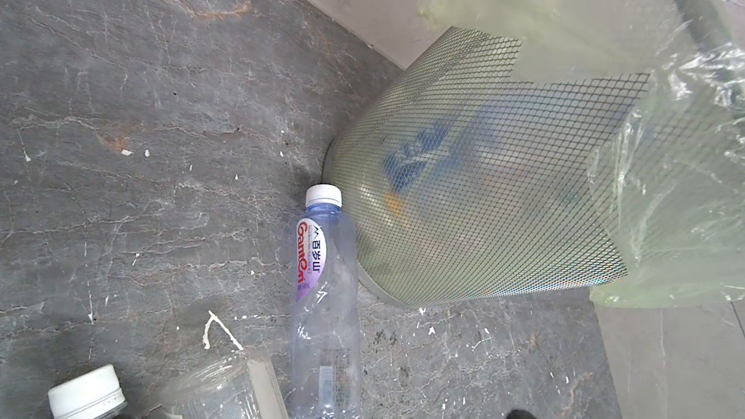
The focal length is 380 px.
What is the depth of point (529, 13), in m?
0.187
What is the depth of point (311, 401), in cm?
27.8
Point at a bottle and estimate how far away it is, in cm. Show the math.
Pixel: (324, 351)
Edges: (292, 307), (355, 309)
Span in pixels = sqrt((355 - 292)**2 + (309 - 307)**2) = 63 px
Physical span ~ 5.0 cm
Distance from the camera = focal length * physical span / span in pixels = 380 * 5.0 / 63 = 30.2 cm
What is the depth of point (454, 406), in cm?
40.7
